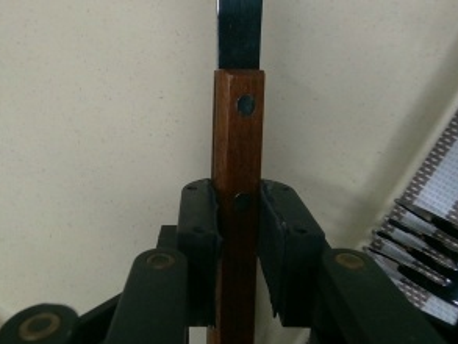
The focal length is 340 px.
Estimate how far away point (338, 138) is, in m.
0.113
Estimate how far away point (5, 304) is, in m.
0.145
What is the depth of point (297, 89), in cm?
11.4
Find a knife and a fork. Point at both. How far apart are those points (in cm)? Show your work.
Knife: at (235, 235), depth ≈ 9.1 cm
Fork: at (452, 250), depth ≈ 11.3 cm
Difference across the image ≈ 7.5 cm
Depth difference = 11.3 − 9.1 = 2.2 cm
Distance = √(difference across the image² + depth difference²) = √(7.5² + 2.2²) = 7.8 cm
